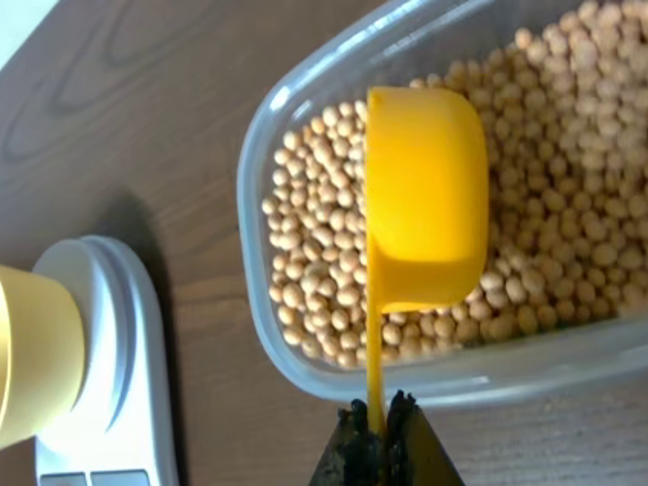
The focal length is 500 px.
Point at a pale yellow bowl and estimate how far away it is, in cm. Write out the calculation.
Pixel: (11, 335)
Opposite edges: (9, 268), (9, 443)
Apparent size = 443 − 268 = 175 px
True size ≈ 9.9 cm
Distance from the camera = focal length × true size / apparent size = 500 × 9.9 / 175 = 28.3 cm
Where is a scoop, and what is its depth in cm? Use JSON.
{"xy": [425, 136], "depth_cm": 12.1}
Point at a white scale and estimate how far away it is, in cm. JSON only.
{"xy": [106, 457], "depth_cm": 31.3}
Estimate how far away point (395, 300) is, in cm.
12.0
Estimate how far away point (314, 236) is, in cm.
17.1
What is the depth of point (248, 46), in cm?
30.2
